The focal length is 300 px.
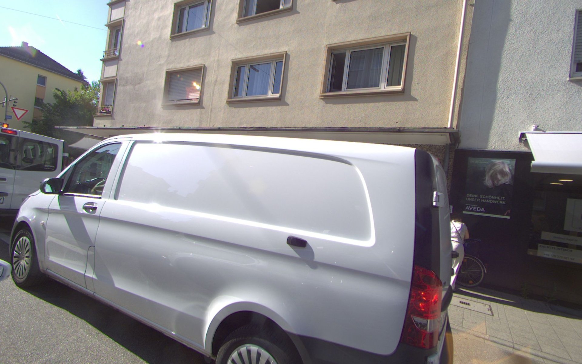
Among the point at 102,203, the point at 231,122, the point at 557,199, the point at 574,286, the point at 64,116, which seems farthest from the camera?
the point at 64,116

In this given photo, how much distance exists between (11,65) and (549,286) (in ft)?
168

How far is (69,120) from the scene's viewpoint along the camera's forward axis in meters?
35.2

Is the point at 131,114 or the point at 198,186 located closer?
the point at 198,186

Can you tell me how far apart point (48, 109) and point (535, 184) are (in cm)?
5023

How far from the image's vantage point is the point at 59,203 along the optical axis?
3.17 metres

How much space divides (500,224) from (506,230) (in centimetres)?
16

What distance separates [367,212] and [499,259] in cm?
618

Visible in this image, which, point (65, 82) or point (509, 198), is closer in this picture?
point (509, 198)

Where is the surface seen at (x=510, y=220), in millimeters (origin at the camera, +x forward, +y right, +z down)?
(6113, 4447, 593)

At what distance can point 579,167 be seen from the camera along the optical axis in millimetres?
4244

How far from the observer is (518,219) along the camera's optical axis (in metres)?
6.07

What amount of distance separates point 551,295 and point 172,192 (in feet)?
23.2

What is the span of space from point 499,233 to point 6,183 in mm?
9796

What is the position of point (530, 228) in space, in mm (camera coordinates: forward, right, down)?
(5933, 4717, 728)

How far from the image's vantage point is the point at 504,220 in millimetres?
6190

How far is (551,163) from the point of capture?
173 inches

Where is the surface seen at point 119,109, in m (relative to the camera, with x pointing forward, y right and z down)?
(14.09, -8.12, -3.67)

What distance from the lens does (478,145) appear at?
654 cm

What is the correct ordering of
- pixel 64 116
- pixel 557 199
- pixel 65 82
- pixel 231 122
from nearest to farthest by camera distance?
1. pixel 231 122
2. pixel 557 199
3. pixel 64 116
4. pixel 65 82

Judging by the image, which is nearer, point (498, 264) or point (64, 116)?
point (498, 264)

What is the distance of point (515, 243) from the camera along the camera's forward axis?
6.04 metres

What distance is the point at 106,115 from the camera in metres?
14.6
